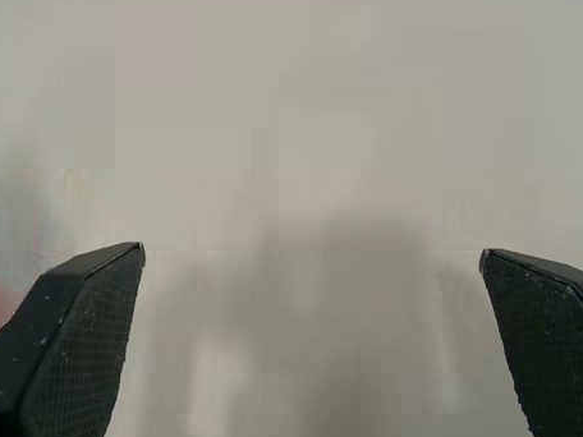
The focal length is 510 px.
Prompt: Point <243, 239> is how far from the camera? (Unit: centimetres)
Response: Approximately 17.1 cm.

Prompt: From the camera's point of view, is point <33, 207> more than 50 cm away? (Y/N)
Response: N

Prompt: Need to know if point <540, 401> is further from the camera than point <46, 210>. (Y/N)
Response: N

